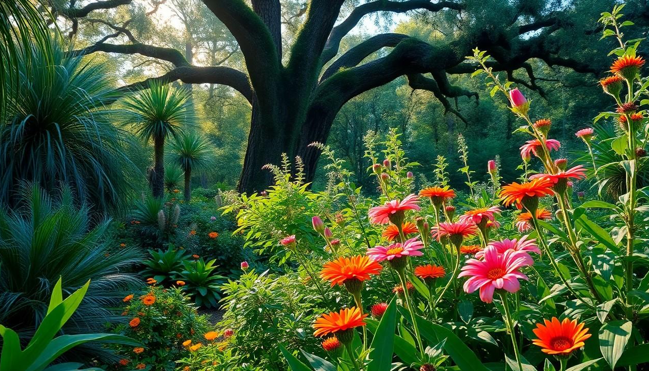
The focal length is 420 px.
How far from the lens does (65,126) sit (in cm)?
398

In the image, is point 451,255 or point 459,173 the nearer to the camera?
point 451,255

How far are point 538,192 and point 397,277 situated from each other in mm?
629

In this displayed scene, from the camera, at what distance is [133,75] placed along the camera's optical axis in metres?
17.2

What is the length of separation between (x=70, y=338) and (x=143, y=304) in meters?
0.98

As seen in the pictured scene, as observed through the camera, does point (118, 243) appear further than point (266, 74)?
No

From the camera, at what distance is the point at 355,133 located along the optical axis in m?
18.5

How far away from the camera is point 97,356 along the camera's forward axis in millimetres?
2046

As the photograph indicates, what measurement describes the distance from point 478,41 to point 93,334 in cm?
704

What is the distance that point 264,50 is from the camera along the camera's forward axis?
225 inches

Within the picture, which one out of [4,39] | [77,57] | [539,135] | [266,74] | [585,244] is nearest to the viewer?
[539,135]

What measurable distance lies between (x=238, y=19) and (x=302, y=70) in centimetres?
116

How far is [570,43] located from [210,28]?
58.9 ft

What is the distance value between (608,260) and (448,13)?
8583 mm

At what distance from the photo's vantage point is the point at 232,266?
4879 millimetres

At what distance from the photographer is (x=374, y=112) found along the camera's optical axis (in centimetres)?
1838

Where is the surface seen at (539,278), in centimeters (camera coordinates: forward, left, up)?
(109, -56, -24)

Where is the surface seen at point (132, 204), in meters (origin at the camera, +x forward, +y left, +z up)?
(4.80, 2.20, -0.22)

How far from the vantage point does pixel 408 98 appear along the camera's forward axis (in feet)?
64.1

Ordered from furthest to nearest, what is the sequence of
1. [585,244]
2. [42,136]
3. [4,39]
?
[42,136] → [4,39] → [585,244]

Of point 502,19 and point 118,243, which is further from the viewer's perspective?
point 502,19

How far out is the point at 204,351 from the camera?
1619mm

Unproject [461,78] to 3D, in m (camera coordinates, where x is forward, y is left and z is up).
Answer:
(22.26, -7.24, 5.66)
